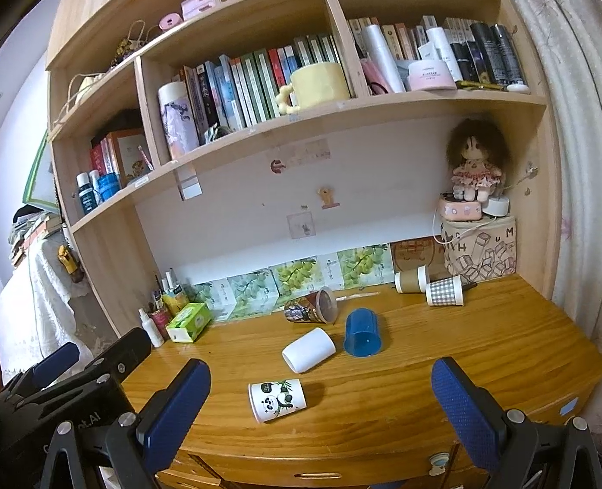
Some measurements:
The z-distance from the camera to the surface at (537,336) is 33.8 centimetres.
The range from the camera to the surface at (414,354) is 43.3 centimetres.
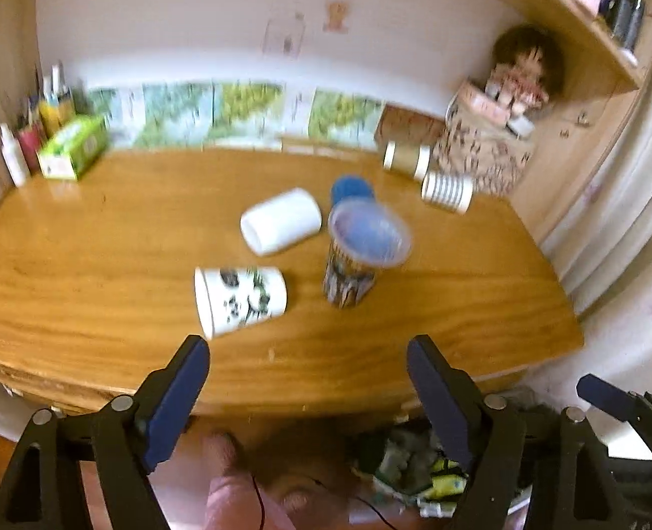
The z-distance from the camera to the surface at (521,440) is 5.7 centimetres.
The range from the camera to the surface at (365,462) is 74.1 centimetres.
